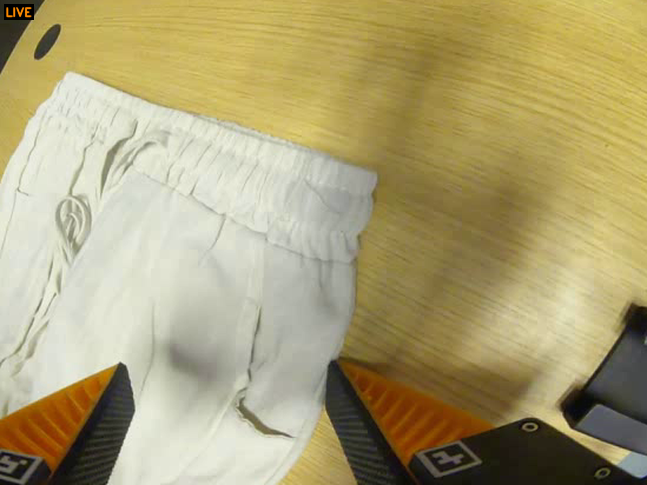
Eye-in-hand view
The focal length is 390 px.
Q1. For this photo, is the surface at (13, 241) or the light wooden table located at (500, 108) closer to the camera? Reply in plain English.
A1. Pretty sure it's the light wooden table located at (500, 108).

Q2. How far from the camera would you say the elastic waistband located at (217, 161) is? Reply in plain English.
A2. It's roughly 18.0 centimeters from the lens.

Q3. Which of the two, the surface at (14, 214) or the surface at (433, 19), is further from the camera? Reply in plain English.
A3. The more distant is the surface at (14, 214).

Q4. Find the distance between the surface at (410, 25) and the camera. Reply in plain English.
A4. Around 15.8 centimeters.

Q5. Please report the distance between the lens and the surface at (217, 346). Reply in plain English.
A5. 16.7 centimeters or so.

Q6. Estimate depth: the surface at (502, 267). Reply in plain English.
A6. The camera is 13.9 centimeters from the surface at (502, 267).

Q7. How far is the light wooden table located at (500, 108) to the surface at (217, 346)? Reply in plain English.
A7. Approximately 17.6 centimeters.

